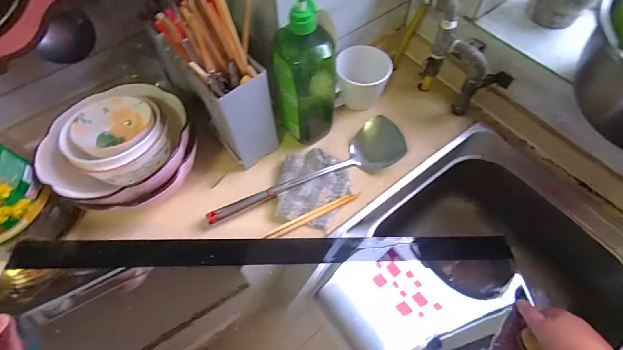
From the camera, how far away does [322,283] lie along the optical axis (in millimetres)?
1901

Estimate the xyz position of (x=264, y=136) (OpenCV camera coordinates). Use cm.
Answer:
(-8.2, -6.6, 55.2)

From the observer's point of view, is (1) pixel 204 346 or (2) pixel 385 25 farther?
(1) pixel 204 346

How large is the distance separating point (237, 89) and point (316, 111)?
14.7 centimetres

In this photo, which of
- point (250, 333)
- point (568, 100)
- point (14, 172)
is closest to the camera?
point (14, 172)

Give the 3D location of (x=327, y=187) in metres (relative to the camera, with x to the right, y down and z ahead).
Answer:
(0.027, 0.022, 0.551)

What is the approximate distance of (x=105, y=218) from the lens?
54.6 centimetres

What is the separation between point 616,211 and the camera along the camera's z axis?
52.7 cm

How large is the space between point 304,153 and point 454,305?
957 mm

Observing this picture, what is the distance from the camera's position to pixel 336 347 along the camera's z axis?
2.02 meters

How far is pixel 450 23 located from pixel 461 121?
18.6 centimetres

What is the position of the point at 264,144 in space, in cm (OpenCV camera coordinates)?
(-8.4, -5.4, 56.9)

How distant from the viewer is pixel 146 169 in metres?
0.49

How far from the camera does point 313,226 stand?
52.7 cm

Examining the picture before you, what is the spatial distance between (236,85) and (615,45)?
18.02 inches

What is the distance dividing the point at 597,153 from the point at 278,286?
1724mm

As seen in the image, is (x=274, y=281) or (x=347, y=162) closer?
(x=347, y=162)

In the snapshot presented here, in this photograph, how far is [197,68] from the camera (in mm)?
386

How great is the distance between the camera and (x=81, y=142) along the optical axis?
0.49 m

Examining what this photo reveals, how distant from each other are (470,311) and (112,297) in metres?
1.18

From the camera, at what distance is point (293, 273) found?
1.96m

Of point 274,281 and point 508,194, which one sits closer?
point 508,194

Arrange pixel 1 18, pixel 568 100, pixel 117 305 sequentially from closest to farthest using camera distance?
1. pixel 1 18
2. pixel 568 100
3. pixel 117 305
